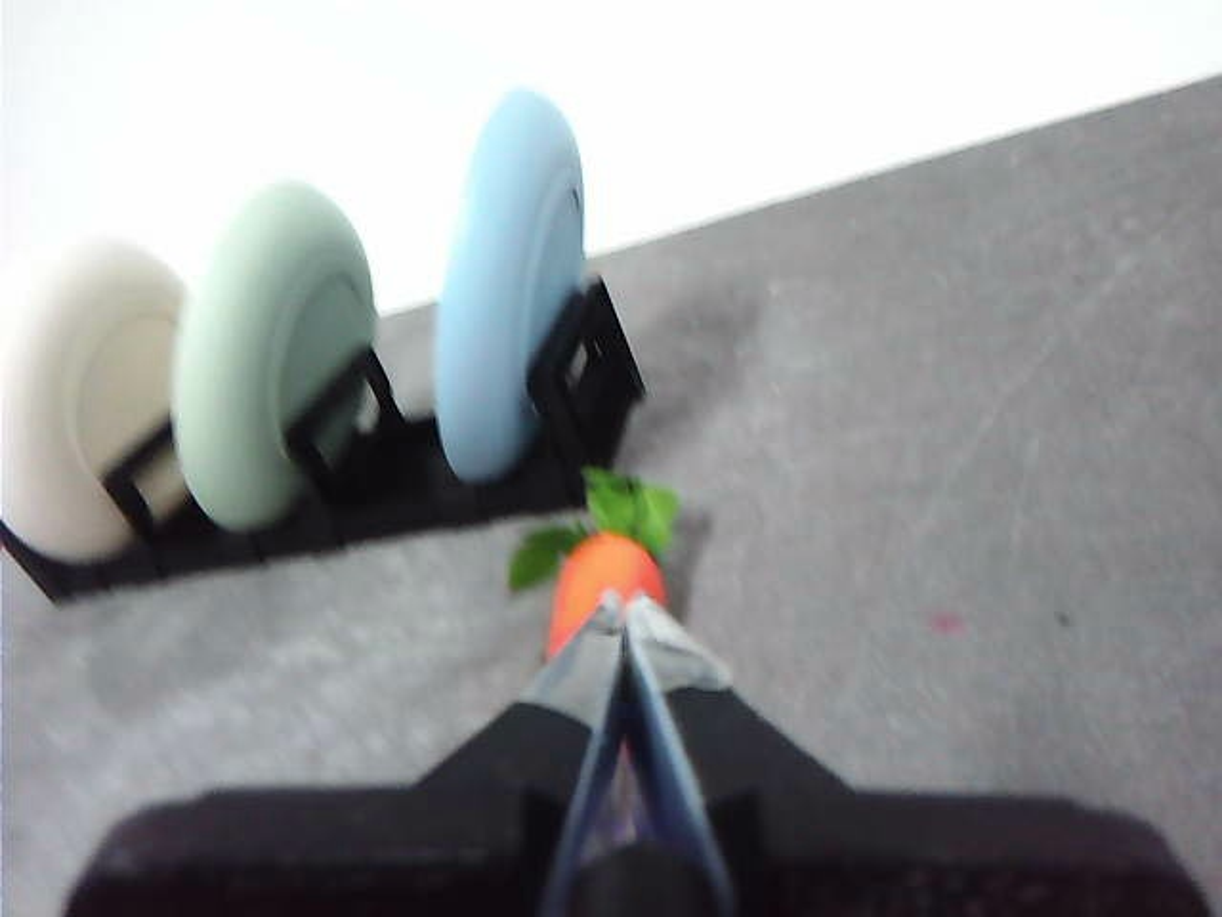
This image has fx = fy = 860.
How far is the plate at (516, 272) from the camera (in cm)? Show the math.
True size ≈ 18.2 cm
Edges: (466, 480), (552, 106)
Apparent size = √((552 − 466)² + (480 − 106)²) = 384 px
Distance from the camera = focal length × true size ÷ apparent size = 860 × 18.2 ÷ 384 = 40.8 cm
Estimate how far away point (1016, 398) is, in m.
0.398
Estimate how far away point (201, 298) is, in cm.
40.0
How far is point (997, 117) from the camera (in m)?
0.689
